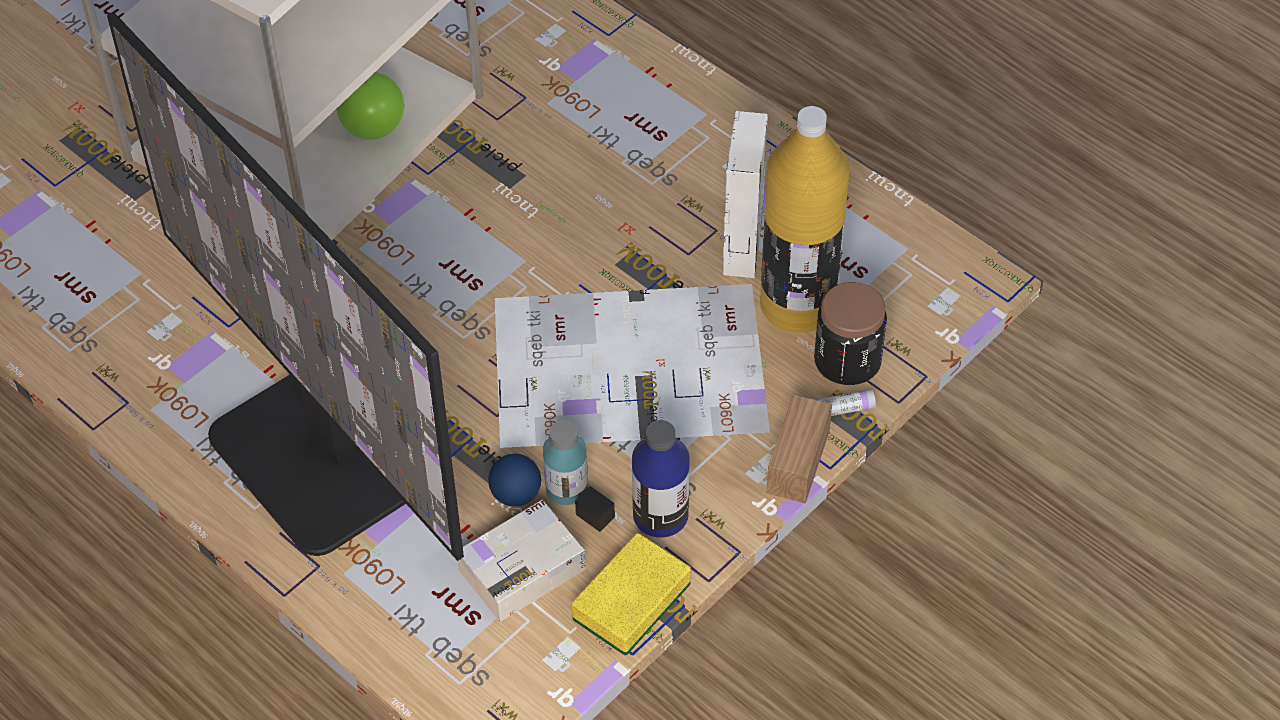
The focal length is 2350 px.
| depth to the bottle at [660, 481] (metres) | 2.42 |
| depth order pixel [1175, 0] vs pixel [361, 676] - farther | pixel [1175, 0] |
| which nearer the block at [799, 448] vs pixel [982, 393] | block at [799, 448] |
| pixel [284, 525] depth (metres) | 2.51 |
| sensor-to-pixel [165, 336] distance (metres) | 2.68 |
| line length the bottle at [660, 481] to the block at [799, 448] (metres) | 0.18 |
| sensor-to-pixel [814, 218] distance (metres) | 2.51 |
| Euclidean pixel [370, 161]–pixel [284, 525] (metres) | 0.52 |
